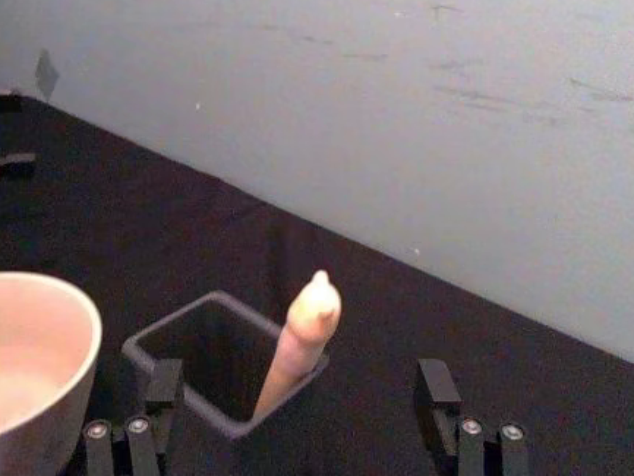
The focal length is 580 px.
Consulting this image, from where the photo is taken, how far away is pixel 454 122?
454 mm

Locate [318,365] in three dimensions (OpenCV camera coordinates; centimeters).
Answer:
(0.0, 4.6, 21.4)

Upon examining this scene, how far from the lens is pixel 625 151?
0.389 metres

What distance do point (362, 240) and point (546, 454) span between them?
251mm

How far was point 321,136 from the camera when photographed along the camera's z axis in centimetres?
53.9

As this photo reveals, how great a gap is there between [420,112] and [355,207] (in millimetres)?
116

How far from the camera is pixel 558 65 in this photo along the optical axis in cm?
39.4

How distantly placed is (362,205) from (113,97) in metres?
0.390

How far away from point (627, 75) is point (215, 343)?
307 millimetres

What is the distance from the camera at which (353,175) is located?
20.94 inches

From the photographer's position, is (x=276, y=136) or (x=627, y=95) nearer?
(x=627, y=95)

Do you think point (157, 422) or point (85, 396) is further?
point (85, 396)

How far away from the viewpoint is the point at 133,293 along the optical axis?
44.6cm

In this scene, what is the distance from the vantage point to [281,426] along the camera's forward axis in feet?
0.676

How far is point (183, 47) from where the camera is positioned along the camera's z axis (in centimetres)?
60.9

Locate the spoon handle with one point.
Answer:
[302,343]

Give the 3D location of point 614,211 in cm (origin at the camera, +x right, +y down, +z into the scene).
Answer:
(20.2, -1.9, 40.7)

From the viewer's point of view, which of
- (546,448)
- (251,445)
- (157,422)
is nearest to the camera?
(157,422)
